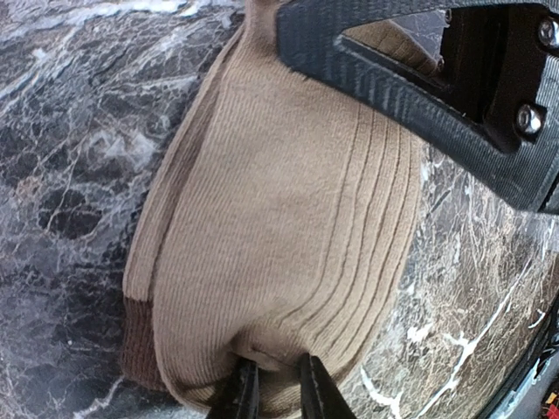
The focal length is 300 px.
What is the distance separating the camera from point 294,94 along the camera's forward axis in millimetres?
90

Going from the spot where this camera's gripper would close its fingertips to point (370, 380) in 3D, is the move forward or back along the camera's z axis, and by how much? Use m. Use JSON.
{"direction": "forward", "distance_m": 0.032}

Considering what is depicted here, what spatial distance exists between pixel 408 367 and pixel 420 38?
0.539 ft

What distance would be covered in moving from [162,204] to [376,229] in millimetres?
74

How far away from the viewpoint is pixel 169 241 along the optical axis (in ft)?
0.27

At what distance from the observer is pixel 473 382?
0.17 metres

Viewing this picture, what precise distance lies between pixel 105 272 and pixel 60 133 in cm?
4.3

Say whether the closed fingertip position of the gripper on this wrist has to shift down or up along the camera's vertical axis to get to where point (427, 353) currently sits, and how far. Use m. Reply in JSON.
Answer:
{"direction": "down", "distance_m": 0.027}

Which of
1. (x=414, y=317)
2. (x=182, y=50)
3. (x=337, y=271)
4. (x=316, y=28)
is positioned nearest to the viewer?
(x=316, y=28)

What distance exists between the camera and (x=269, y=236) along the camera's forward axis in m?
0.09

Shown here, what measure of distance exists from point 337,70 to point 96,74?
68 millimetres

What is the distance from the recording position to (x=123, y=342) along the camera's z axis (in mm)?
82

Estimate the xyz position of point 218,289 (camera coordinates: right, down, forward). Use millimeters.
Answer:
(-16, 23, 86)

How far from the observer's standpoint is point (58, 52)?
0.216 feet

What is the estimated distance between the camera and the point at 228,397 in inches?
2.53

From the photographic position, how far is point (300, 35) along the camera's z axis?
0.200 ft

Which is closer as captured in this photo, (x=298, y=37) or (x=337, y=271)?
(x=298, y=37)

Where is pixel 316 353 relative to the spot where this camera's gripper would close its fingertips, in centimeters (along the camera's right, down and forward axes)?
(1.3, -0.2, 0.6)

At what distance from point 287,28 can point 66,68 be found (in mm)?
65

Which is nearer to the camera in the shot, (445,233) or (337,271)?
(337,271)

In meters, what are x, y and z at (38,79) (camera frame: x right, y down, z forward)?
(-0.070, -0.039, 0.065)

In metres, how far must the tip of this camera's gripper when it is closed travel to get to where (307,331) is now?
0.02

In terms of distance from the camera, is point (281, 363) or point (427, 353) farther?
point (427, 353)

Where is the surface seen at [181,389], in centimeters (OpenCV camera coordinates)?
(-3.0, 5.9, 8.3)

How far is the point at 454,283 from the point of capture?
137 millimetres

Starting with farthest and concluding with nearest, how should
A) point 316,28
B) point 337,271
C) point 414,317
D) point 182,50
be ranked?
1. point 414,317
2. point 337,271
3. point 182,50
4. point 316,28
